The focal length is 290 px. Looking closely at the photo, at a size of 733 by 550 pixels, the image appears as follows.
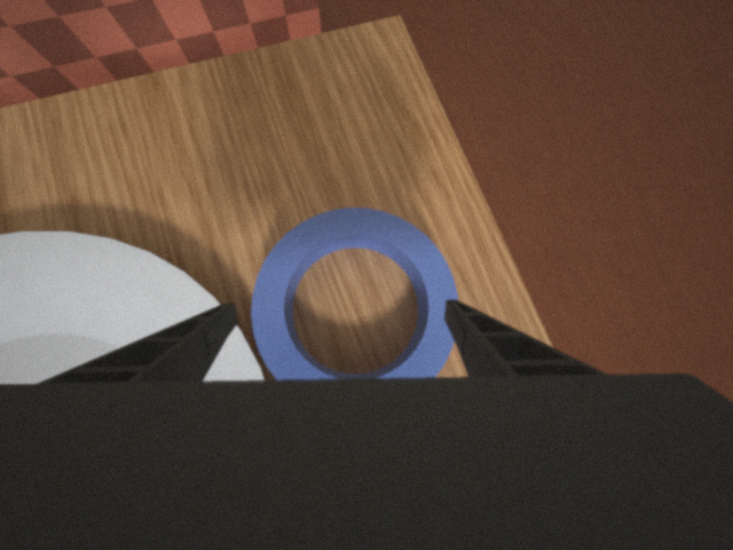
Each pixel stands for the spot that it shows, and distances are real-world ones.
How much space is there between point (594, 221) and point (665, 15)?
1229 millimetres

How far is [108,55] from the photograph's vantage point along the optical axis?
0.431 meters

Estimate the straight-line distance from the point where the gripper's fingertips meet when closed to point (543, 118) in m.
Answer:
1.590

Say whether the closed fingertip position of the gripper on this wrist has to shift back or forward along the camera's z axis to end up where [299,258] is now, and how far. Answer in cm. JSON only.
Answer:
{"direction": "forward", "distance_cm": 4.1}

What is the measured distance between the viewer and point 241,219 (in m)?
0.184

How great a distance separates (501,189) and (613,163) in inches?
21.09

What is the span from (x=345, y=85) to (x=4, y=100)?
58.6cm

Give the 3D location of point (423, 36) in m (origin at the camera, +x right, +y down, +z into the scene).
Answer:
(0.259, -1.092, 1.346)

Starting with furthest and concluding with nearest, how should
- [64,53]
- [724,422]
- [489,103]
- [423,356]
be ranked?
[489,103]
[64,53]
[423,356]
[724,422]

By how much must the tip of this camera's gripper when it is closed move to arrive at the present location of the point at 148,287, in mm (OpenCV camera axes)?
(-107, -8, 41)

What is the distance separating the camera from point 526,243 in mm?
1180

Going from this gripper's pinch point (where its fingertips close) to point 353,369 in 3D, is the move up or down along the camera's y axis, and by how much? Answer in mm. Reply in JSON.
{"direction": "down", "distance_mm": 41}

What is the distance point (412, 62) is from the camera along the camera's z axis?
0.215m

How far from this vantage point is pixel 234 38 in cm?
46.9

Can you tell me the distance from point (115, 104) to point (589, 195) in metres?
1.539

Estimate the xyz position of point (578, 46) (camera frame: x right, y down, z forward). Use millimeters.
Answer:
(1006, -1081, 1394)

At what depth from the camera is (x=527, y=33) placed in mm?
1388

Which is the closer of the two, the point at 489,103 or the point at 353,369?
the point at 353,369

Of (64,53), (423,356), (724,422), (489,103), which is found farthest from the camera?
(489,103)

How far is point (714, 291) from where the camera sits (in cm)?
119.3

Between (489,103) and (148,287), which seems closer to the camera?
(148,287)

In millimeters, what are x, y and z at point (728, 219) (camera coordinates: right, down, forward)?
(1555, -238, 1263)

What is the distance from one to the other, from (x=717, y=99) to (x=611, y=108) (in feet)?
1.805

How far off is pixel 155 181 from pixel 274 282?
11.0 centimetres

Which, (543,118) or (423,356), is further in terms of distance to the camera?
(543,118)

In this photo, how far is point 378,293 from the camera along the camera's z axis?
18.1cm

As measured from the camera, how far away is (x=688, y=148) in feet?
4.335
